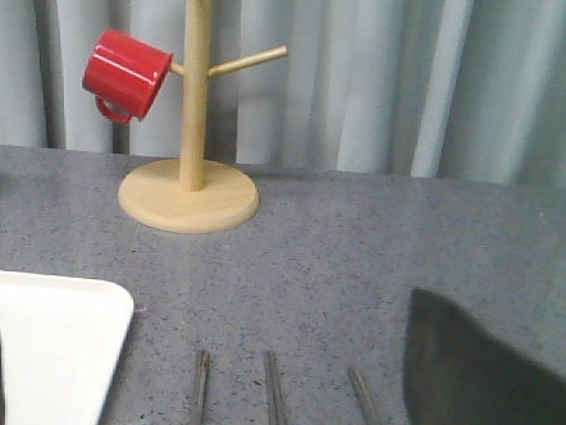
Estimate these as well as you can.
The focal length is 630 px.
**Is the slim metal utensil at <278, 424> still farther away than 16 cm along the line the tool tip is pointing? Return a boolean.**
True

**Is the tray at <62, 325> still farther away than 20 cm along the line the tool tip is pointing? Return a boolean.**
True

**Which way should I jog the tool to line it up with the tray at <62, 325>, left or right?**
left

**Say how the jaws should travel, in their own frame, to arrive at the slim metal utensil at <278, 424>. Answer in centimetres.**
right by 4.8; down by 21.4; forward by 22.9

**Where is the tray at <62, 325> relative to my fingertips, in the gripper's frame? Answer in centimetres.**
left by 10.7; down by 19.6; forward by 31.3

